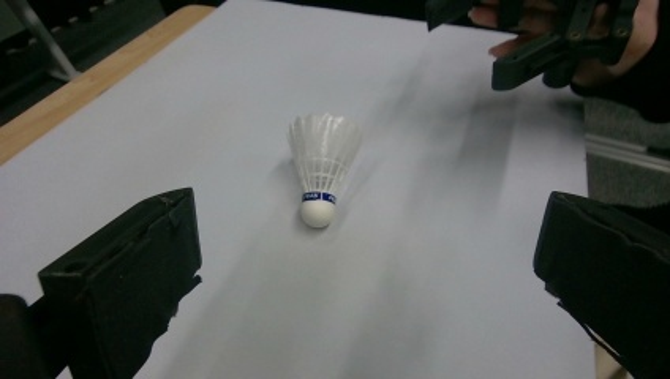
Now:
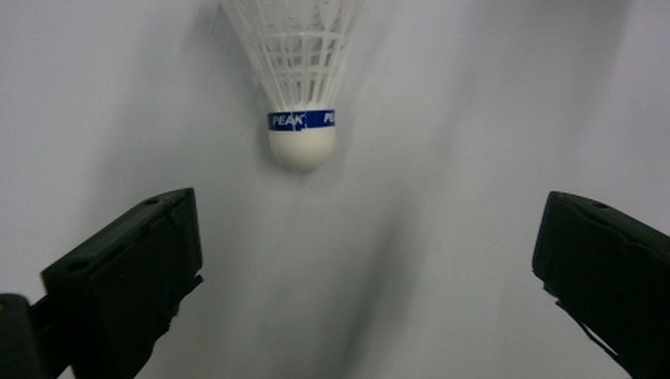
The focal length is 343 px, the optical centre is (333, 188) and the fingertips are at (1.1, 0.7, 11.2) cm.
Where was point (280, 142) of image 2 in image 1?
[306, 207]
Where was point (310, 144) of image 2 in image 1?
[320, 207]
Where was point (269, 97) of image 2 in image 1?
[304, 187]
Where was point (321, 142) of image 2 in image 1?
[326, 208]
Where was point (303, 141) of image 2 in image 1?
[317, 206]
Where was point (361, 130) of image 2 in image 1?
[351, 216]
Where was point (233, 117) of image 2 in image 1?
[285, 205]
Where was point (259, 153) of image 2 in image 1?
[294, 222]
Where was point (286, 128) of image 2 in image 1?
[310, 199]
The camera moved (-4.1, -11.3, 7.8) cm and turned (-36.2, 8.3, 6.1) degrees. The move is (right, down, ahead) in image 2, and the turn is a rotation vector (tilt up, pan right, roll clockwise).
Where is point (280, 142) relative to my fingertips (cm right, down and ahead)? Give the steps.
Same point in image 1: (306, 207)
Lens distortion: small
Corrected for the turn = (306, 207) rotated by (36.2, -8.3, -6.1) degrees = (232, -31)
Shift in y = -31 - 142 = -173 px
Pixels from centre = -31 - 188 = -219 px
Depth = (focal length * move down - pixels from centre * move ahead) / shift = (343 * (-11.3) - (-219) * 7.8) / (-173) = (-3875.9 - (-1708.2)) / (-173) = -2167.7 / (-173) = 12.5 cm
Right of the camera = (x - centre x) * depth / focal length = (280 - 333) * 12.5 / 343 = -1.9 cm
Down from the camera = (y - centre y) * depth / focal length = (142 - 188) * 12.5 / 343 = -1.7 cm
Offset = (right, down, depth) - fingertips = (-1.9, -1.7, 12.5) - (1.1, 0.7, 11.2) = (-3.0, -2.4, 1.3) cm
Between the fingers? no
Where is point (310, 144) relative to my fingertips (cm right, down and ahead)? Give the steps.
Same point in image 1: (320, 207)
Lens distortion: small
Corrected for the turn = (320, 207) rotated by (36.2, -8.3, -6.1) degrees = (249, -32)
Shift in y = -32 - 144 = -176 px
Pixels from centre = -32 - 188 = -220 px
Depth = (focal length * move down - pixels from centre * move ahead) / shift = (343 * (-11.3) - (-220) * 7.8) / (-176) = (-3875.9 - (-1716)) / (-176) = -2159.9 / (-176) = 12.3 cm
Right of the camera = (x - centre x) * depth / focal length = (310 - 333) * 12.3 / 343 = -0.8 cm
Down from the camera = (y - centre y) * depth / focal length = (144 - 188) * 12.3 / 343 = -1.6 cm
Offset = (right, down, depth) - fingertips = (-0.8, -1.6, 12.3) - (1.1, 0.7, 11.2) = (-1.9, -2.3, 1.1) cm
Between the fingers? no
